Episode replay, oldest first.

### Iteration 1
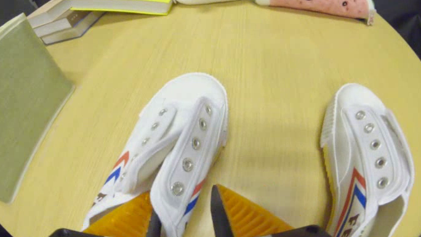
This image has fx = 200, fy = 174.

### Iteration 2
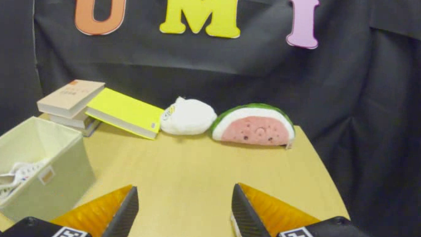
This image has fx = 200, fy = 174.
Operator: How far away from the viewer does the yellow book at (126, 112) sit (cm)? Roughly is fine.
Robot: around 66 cm
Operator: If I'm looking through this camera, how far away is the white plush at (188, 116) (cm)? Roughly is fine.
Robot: around 67 cm
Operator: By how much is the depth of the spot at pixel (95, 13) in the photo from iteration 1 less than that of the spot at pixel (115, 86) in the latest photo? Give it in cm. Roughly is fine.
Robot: 49 cm
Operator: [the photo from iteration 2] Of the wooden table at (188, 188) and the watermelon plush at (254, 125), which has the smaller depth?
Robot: the wooden table
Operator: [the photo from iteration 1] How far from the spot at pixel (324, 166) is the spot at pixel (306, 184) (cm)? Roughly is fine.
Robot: around 3 cm
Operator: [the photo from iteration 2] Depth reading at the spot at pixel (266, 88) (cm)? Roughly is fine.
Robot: around 92 cm
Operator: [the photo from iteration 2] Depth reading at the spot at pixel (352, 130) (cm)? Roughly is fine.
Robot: around 90 cm
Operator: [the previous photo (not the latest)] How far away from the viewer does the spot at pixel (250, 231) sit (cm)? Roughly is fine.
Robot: around 9 cm
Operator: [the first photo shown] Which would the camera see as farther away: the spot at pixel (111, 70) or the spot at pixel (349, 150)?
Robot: the spot at pixel (111, 70)
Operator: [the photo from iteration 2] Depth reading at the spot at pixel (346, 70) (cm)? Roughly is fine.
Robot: around 85 cm
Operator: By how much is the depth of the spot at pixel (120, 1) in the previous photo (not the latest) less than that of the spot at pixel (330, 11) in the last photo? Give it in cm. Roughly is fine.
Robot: 35 cm
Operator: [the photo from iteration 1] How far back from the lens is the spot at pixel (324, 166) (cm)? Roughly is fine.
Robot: around 17 cm
